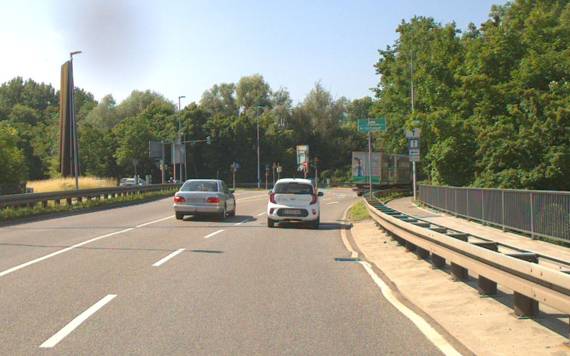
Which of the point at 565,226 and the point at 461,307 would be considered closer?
the point at 461,307

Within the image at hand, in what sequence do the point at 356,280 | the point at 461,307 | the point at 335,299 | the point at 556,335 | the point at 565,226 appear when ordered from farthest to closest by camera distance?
the point at 565,226, the point at 356,280, the point at 335,299, the point at 461,307, the point at 556,335

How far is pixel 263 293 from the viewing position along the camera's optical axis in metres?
9.66

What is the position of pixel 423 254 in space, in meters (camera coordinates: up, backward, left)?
(-1.26, -12.79, -2.37)

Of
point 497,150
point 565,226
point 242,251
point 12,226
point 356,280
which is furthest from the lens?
point 497,150

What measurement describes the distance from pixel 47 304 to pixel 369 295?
162 inches

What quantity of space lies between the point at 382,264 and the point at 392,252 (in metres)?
1.71

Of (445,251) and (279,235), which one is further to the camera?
(279,235)

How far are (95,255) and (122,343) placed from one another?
7415 mm

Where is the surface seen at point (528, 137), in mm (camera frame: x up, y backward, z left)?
(1602, -31076, -10080)

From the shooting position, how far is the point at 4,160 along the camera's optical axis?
97.2 ft

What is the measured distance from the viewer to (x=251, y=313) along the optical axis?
26.8ft

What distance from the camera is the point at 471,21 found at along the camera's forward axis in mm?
50863

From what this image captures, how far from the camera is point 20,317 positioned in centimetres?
777

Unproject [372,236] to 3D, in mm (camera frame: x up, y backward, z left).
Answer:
(-1376, -18113, -2127)

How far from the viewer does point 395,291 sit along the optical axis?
994 cm

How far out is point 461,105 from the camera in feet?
122

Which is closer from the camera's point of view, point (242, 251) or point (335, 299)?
point (335, 299)

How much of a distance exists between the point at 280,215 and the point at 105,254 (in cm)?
876

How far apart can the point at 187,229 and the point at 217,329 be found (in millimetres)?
13962

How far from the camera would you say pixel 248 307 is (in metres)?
8.56

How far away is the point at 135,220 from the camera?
82.0ft

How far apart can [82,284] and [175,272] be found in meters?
1.69
